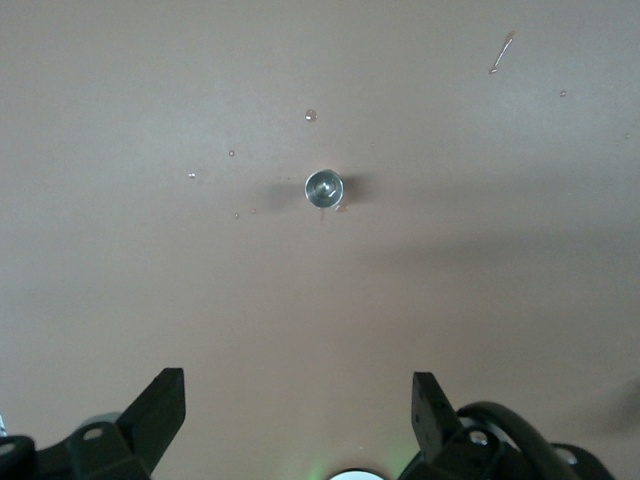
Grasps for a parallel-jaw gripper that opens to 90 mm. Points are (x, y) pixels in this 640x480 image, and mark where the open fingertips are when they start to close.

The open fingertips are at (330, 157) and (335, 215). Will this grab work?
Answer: Yes

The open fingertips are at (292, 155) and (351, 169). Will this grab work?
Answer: No

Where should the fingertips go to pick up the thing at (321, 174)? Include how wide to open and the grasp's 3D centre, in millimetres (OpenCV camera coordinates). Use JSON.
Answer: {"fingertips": [[301, 177], [349, 197]], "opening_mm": 69, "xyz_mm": [3, -76, 519]}

